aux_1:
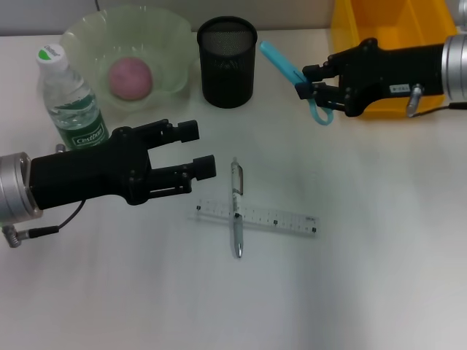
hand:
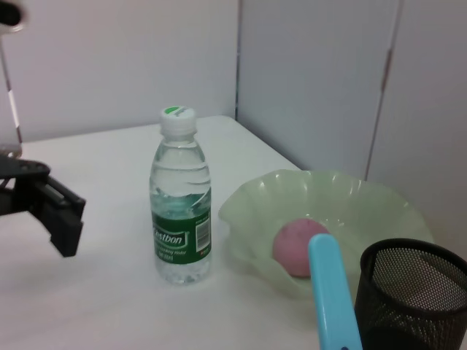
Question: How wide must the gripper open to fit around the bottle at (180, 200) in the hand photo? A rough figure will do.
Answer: About 6 centimetres.

